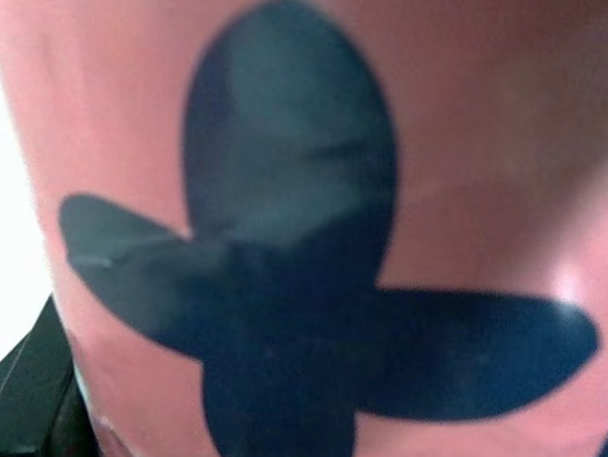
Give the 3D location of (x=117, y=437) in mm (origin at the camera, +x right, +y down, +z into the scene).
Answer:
(-20, 22, 60)

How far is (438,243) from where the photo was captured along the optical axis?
0.047m

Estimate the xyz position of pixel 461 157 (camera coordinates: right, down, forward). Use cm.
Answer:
(1.2, -0.5, 4.5)

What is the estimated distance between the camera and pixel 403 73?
0.043 metres

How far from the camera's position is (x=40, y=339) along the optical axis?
0.069m

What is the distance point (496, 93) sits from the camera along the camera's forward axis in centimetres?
4.3

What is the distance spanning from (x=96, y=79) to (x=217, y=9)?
1.3 centimetres

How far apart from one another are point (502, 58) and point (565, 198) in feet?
0.042

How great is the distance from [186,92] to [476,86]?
2.2 centimetres

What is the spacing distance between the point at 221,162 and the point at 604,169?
0.031 meters

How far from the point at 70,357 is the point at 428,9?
0.054m

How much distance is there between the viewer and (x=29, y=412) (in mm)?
61

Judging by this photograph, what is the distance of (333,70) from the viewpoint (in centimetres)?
4.3

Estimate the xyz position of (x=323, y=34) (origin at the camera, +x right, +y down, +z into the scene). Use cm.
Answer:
(0.1, -1.4, 4.2)

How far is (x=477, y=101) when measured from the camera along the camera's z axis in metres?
0.043

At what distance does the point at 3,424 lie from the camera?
6.0 cm

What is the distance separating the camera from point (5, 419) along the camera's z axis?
0.060 meters
